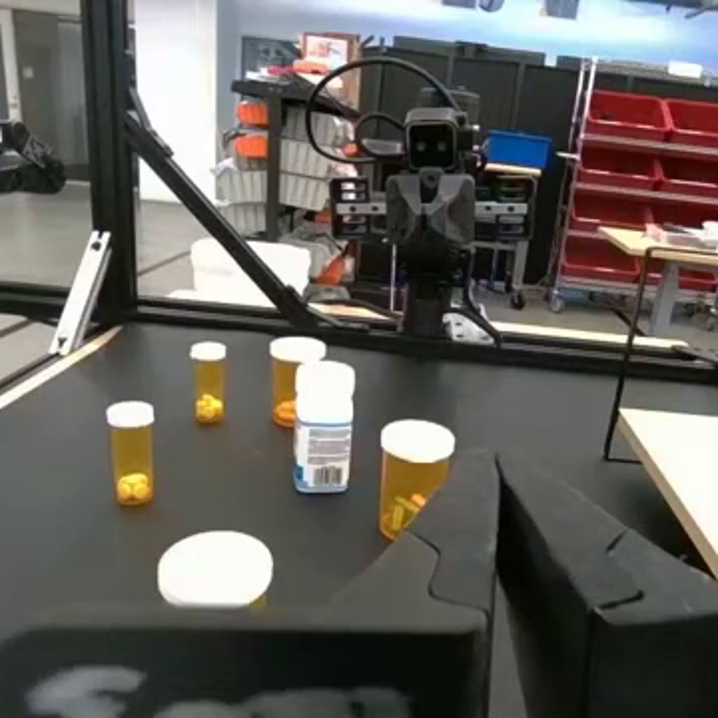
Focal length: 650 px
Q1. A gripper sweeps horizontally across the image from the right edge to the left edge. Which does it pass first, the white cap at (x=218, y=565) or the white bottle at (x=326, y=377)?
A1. the white bottle

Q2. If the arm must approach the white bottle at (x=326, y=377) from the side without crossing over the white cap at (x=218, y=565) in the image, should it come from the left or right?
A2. right

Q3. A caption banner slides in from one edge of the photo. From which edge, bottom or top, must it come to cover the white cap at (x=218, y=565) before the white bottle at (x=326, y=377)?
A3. bottom

